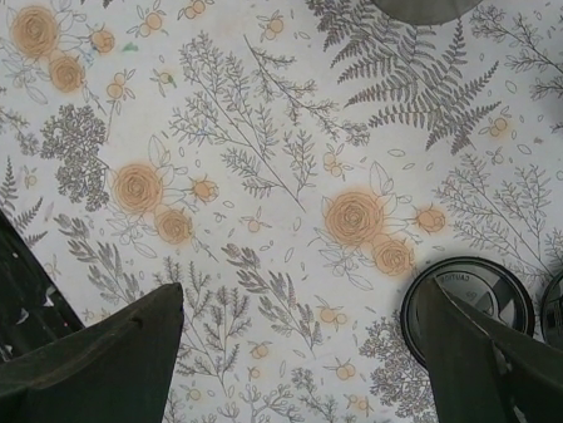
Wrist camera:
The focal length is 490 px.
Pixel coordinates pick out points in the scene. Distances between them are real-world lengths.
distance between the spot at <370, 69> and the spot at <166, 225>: 196 millimeters.
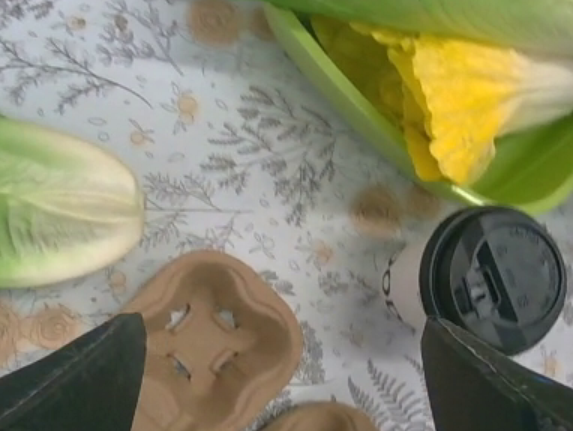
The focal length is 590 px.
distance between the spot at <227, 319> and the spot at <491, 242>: 182 millimeters.
